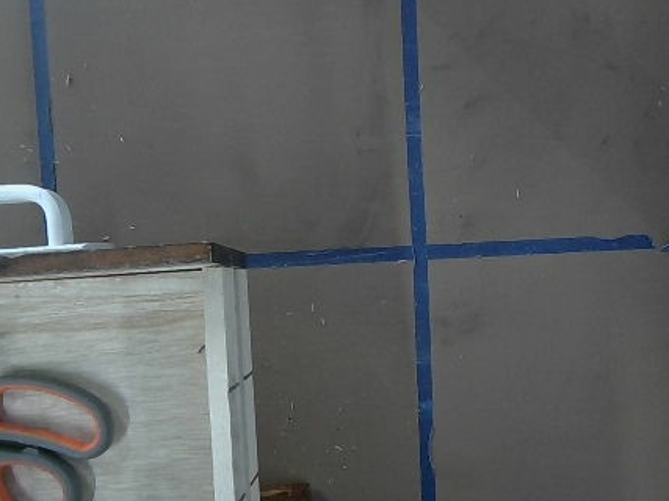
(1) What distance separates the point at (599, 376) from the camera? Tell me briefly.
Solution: 47.8cm from the camera.
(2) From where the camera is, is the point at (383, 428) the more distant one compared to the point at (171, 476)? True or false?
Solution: true
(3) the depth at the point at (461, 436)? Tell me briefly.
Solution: Approximately 48.5cm.
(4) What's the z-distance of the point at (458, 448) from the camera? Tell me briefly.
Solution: 48.6cm, roughly.
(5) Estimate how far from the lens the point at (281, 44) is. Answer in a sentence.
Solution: The point at (281, 44) sits about 47.8cm away.
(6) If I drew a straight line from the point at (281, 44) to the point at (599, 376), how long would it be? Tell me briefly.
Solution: About 30.4cm, straight-line.
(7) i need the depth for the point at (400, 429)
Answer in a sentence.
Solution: It's roughly 48.7cm from the lens.
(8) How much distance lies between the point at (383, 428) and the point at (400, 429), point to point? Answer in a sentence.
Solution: It comes to 1.2cm.
